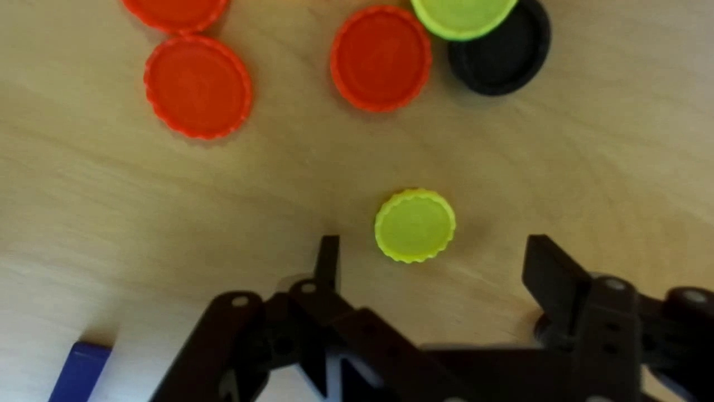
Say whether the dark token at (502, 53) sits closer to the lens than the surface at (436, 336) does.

Yes

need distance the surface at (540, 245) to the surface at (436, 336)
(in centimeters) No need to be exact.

7 centimeters

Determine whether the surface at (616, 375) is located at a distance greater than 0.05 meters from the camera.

Yes

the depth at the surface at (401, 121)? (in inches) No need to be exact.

6 inches

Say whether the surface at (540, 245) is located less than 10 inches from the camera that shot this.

Yes

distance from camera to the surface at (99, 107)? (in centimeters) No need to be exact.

13 centimeters

